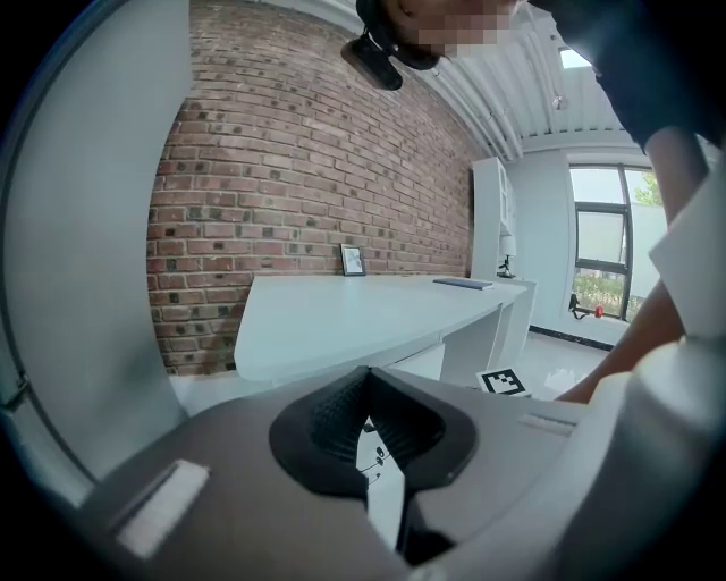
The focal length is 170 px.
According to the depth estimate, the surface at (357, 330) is 7 inches from the camera.
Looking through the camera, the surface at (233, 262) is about 20 inches away.
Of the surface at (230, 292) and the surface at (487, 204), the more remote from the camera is the surface at (487, 204).
